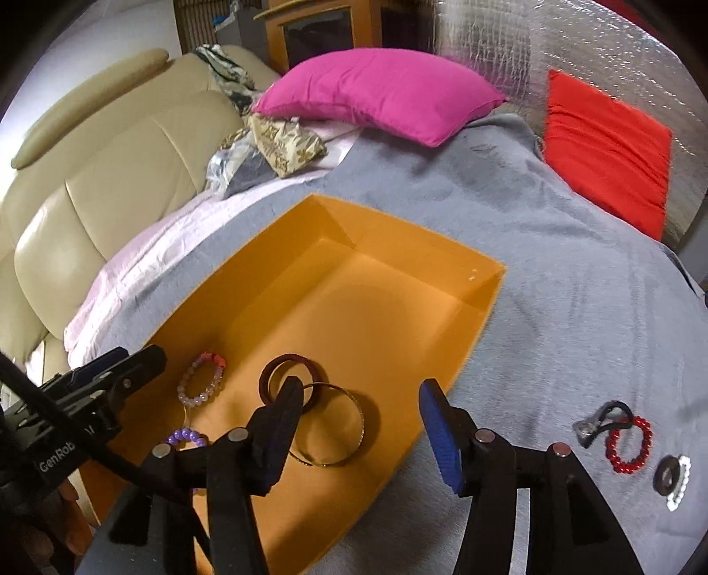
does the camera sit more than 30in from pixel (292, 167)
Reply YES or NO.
NO.
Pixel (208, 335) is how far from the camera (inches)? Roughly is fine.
Roughly 9in.
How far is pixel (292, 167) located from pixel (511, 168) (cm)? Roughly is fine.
They're about 38cm apart.
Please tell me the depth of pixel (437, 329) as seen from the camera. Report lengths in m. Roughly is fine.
The depth is 0.22m.
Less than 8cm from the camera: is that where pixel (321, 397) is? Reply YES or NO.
NO.
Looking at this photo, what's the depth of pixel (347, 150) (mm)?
I'd say 439mm.
